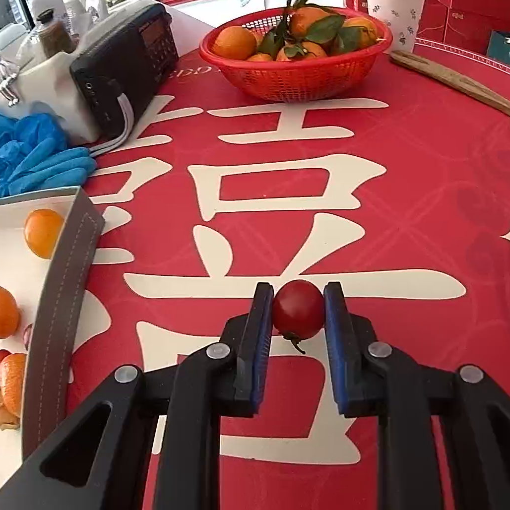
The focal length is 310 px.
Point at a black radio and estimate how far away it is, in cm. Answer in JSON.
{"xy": [126, 71], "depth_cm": 21.6}
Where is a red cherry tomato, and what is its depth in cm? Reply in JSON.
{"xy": [298, 310], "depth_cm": 10.5}
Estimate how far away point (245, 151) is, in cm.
21.1
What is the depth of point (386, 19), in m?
0.265
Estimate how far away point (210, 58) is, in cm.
20.7
